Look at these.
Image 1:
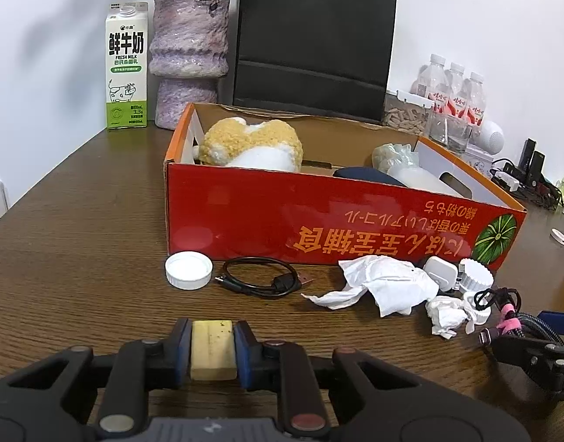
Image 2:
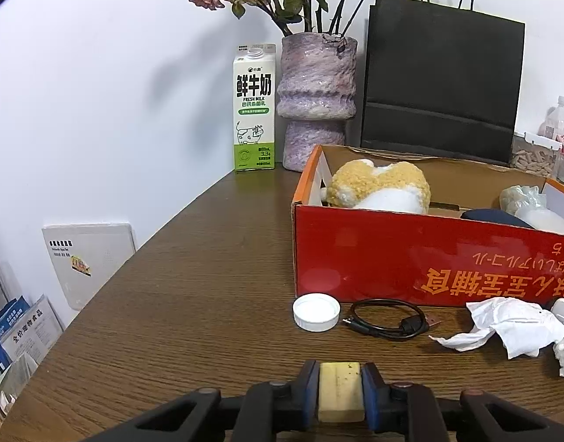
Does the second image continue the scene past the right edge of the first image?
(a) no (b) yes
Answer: (a) no
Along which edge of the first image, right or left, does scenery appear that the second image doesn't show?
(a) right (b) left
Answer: (a) right
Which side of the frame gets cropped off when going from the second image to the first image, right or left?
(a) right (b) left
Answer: (b) left
